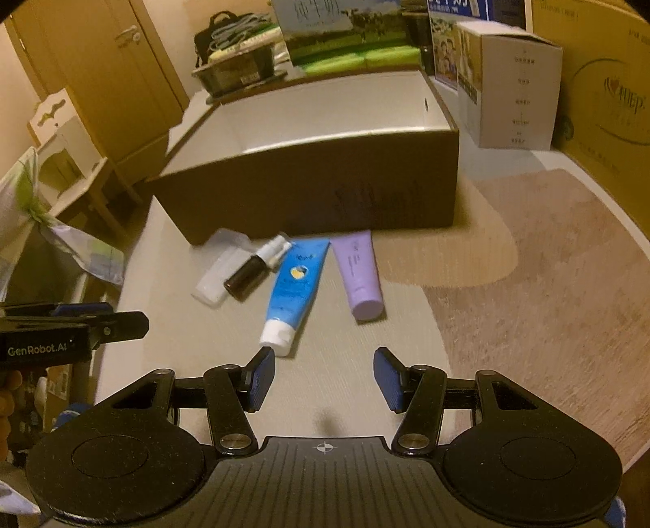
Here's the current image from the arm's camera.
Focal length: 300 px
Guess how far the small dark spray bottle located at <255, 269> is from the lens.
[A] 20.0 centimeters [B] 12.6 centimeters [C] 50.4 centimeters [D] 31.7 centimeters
[D]

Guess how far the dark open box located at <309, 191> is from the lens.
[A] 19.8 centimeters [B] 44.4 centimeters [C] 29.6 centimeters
[C]

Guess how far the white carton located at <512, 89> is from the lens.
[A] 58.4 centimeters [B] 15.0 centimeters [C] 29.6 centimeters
[C]

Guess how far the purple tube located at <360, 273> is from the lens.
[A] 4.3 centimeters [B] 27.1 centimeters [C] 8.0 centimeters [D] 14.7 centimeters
[B]

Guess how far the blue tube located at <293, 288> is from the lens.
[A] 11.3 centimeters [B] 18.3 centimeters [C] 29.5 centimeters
[C]

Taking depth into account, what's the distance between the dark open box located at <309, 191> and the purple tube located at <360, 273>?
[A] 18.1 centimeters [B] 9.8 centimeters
[B]

